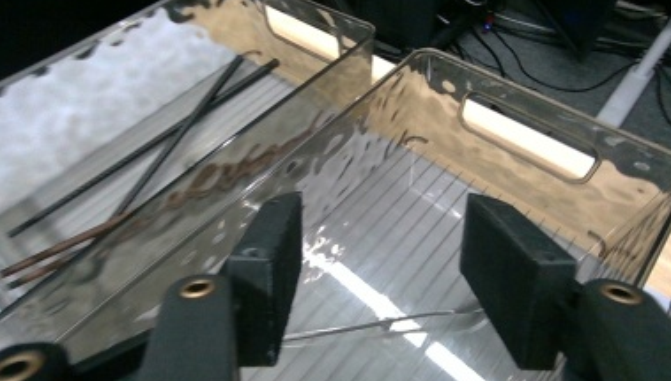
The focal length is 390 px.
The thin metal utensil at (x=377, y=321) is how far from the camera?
211 mm
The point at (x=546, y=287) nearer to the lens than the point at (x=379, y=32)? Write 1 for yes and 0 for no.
1
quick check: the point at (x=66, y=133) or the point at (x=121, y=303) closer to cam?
the point at (x=121, y=303)
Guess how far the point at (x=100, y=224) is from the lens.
261 mm
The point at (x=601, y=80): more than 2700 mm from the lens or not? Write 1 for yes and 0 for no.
0
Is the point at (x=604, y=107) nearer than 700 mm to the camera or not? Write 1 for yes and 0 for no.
0
